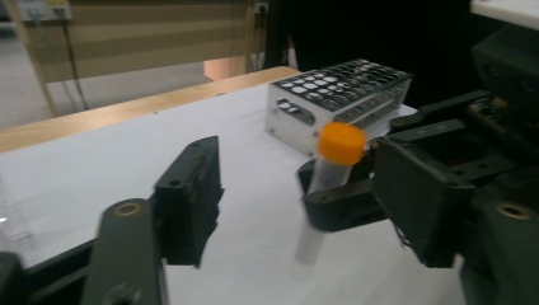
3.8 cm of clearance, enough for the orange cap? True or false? True
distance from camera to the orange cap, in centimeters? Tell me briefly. Maybe 12.4 cm.
